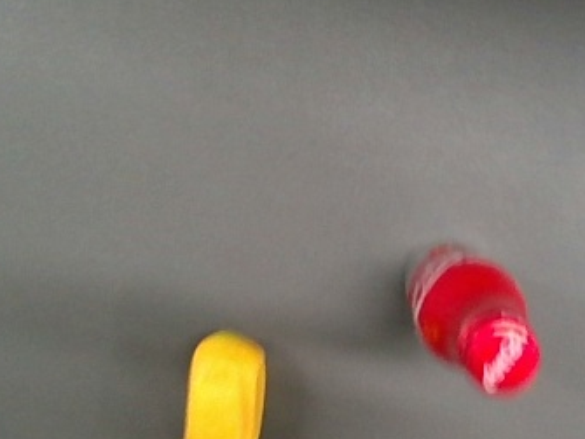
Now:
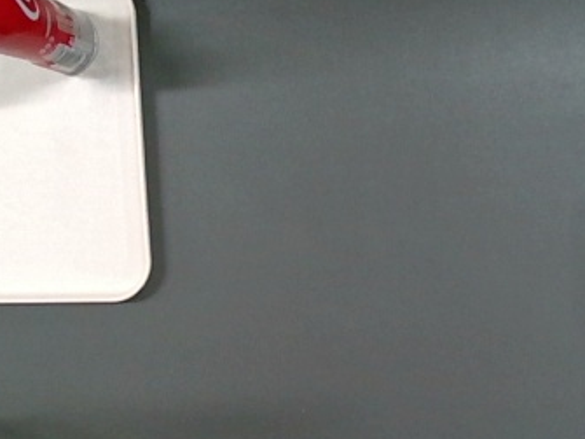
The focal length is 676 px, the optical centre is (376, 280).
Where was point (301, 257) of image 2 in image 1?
out of view
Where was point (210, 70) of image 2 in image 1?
out of view
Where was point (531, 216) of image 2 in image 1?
[63, 272]
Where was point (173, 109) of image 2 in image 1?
out of view
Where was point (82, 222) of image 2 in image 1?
out of view
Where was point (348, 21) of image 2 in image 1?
out of view
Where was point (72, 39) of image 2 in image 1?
out of view
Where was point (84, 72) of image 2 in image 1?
out of view
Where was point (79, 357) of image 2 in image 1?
out of view
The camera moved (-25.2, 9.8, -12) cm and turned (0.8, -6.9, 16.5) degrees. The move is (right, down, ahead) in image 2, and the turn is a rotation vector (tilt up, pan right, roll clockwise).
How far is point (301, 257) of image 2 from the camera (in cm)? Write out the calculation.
Match in image 1: out of view, so can't triangulate
Depth: about 54.8 cm
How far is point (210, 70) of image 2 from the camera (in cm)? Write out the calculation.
Match in image 1: out of view, so can't triangulate
Depth: about 53.4 cm
